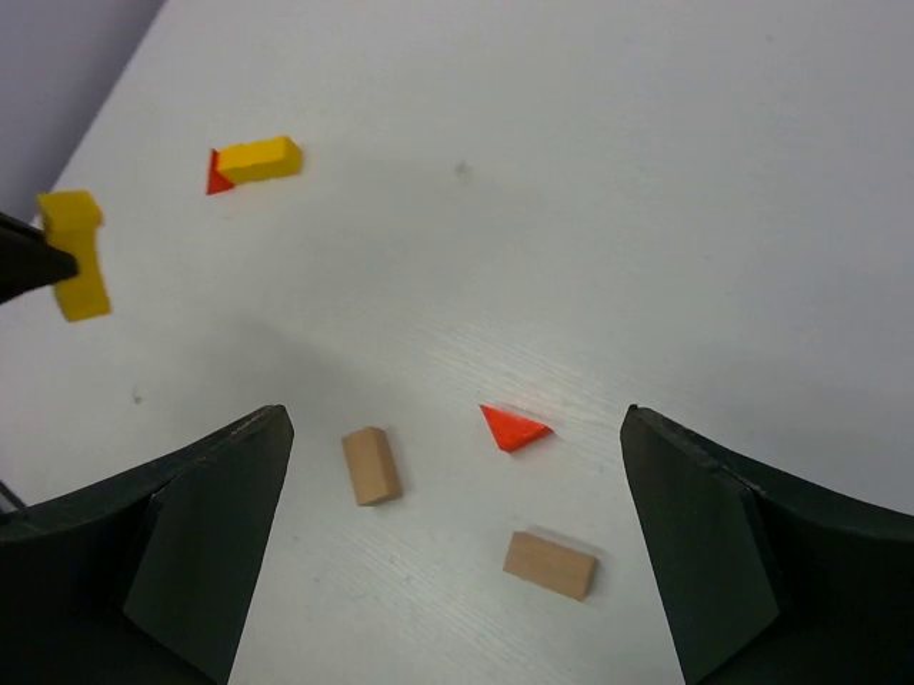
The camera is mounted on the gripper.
To spot the yellow block at pixel (72, 214) near the end of an edge-to-edge sweep of the photo, should the sweep begin at the right or left edge?
=> right
Of the small red block at pixel (511, 431) or the yellow block at pixel (72, 214), which one would someone be wrong to call the one on the right in this photo?
=> the yellow block
